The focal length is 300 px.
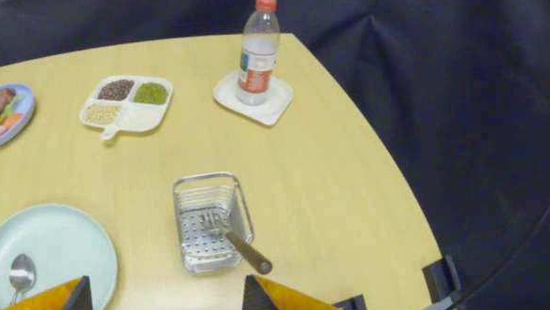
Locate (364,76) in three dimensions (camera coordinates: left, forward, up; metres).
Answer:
(-0.368, 1.107, 0.337)

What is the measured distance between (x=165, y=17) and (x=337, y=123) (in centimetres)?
58.5

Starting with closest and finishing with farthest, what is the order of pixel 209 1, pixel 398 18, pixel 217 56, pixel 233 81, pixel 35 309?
pixel 35 309 → pixel 233 81 → pixel 217 56 → pixel 209 1 → pixel 398 18

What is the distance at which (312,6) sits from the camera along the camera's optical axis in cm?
87.4

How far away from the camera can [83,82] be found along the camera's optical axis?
53.2cm

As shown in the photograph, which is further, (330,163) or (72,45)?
(72,45)

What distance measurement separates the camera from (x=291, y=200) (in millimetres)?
426

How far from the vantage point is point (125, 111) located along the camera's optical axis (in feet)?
1.560

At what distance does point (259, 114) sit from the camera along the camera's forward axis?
0.526 m

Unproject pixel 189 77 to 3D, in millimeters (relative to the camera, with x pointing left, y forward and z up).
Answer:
(169, 587, 185)

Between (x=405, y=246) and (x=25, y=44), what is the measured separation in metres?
1.046

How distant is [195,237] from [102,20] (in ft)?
2.371

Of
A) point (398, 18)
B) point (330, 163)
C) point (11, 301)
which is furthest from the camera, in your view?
point (398, 18)

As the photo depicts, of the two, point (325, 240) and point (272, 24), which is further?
point (272, 24)

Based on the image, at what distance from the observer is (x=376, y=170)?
1.608 ft

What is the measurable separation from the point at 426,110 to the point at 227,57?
67.7 centimetres

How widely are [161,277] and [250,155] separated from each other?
0.246m

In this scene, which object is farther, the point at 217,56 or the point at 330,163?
the point at 217,56

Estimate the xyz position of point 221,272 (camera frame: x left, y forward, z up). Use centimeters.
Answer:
(5.7, 33.9, -16.3)

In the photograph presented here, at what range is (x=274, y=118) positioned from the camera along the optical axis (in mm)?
523

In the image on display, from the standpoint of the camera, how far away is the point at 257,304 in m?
0.122

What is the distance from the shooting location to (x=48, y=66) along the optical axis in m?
0.565

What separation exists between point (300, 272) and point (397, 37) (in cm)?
91.0
